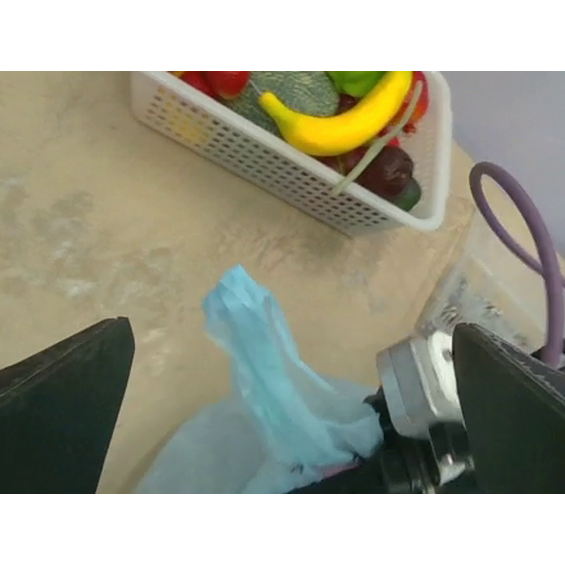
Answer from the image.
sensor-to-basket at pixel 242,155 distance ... 0.527 metres
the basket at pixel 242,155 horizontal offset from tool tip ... left: 0.065 metres
